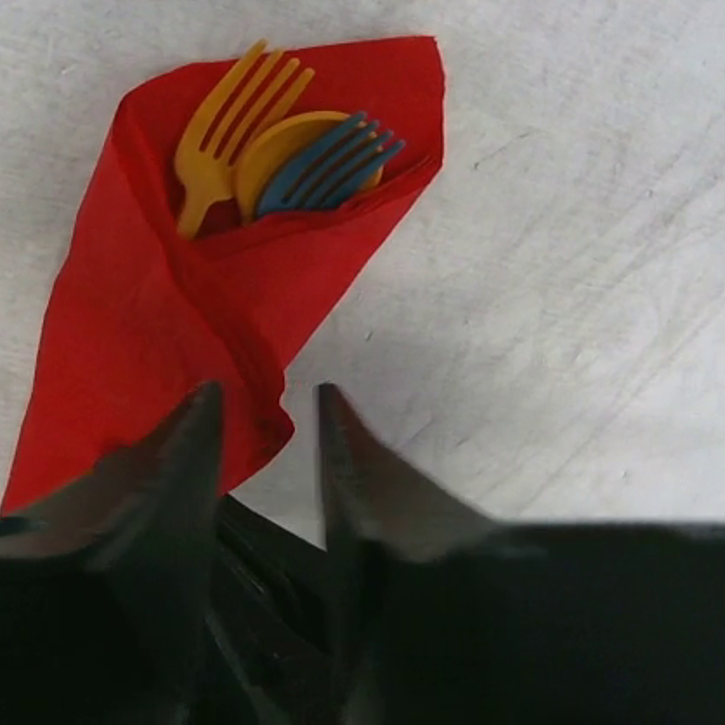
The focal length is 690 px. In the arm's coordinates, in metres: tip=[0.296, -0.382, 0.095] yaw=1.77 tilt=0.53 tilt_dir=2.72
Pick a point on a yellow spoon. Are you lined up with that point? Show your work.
Yellow spoon: at (281, 143)
Going straight down, the gripper lands at: (233, 322)
Error right in the picture ≈ 0.022 m
Error up in the picture ≈ 0.040 m
Picture right, in the arm's axes = (cos(yaw), sin(yaw)) = (cos(1.77), sin(1.77)) = (-0.198, 0.980)
Picture up, in the arm's axes = (-sin(yaw), cos(yaw)) = (-0.980, -0.198)
Move = error right · picture right + error up · picture up = 0.022 · (-0.198, 0.980) + 0.040 · (-0.980, -0.198) = (-0.044, 0.014) m
New position = tip + move = (0.296, -0.382) + (-0.044, 0.014) = (0.252, -0.368) m
Distance to move = √((-0.044)² + 0.014²) = 0.046 m
Lined up (within 0.02 m)? 0.046 ≥ 0.02, so no
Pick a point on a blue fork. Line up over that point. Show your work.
Blue fork: at (320, 179)
Going straight down, the gripper lands at: (233, 322)
Error right in the picture ≈ 0.033 m
Error up in the picture ≈ 0.029 m
Picture right, in the arm's axes = (cos(yaw), sin(yaw)) = (cos(1.77), sin(1.77)) = (-0.198, 0.980)
Picture up, in the arm's axes = (-sin(yaw), cos(yaw)) = (-0.980, -0.198)
Move = error right · picture right + error up · picture up = 0.033 · (-0.198, 0.980) + 0.029 · (-0.980, -0.198) = (-0.035, 0.027) m
New position = tip + move = (0.296, -0.382) + (-0.035, 0.027) = (0.261, -0.355) m
Distance to move = √((-0.035)² + 0.027²) = 0.044 m
Already lined up (within 0.02 m)? 0.044 ≥ 0.02, so no
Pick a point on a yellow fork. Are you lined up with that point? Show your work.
Yellow fork: at (203, 162)
Going straight down, the gripper lands at: (233, 322)
Error right in the picture ≈ 0.000 m
Error up in the picture ≈ 0.036 m
Picture right, in the arm's axes = (cos(yaw), sin(yaw)) = (cos(1.77), sin(1.77)) = (-0.198, 0.980)
Picture up, in the arm's axes = (-sin(yaw), cos(yaw)) = (-0.980, -0.198)
Move = error right · picture right + error up · picture up = 0.000 · (-0.198, 0.980) + 0.036 · (-0.980, -0.198) = (-0.035, -0.007) m
New position = tip + move = (0.296, -0.382) + (-0.035, -0.007) = (0.261, -0.389) m
Distance to move = √((-0.035)² + (-0.007)²) = 0.036 m
Lined up (within 0.02 m)? 0.036 ≥ 0.02, so no
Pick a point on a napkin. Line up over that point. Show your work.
Napkin: at (156, 313)
Going straight down, the gripper lands at: (233, 322)
Error right in the picture ≈ -0.018 m
Error up in the picture ≈ -0.002 m
Picture right, in the arm's axes = (cos(yaw), sin(yaw)) = (cos(1.77), sin(1.77)) = (-0.198, 0.980)
Picture up, in the arm's axes = (-sin(yaw), cos(yaw)) = (-0.980, -0.198)
Move = error right · picture right + error up · picture up = -0.018 · (-0.198, 0.980) + (-0.002) · (-0.980, -0.198) = (0.006, -0.017) m
New position = tip + move = (0.296, -0.382) + (0.006, -0.017) = (0.302, -0.399) m
Distance to move = √(0.006² + (-0.017)²) = 0.018 m
Already lined up (within 0.02 m)? 0.018 < 0.02, so yes
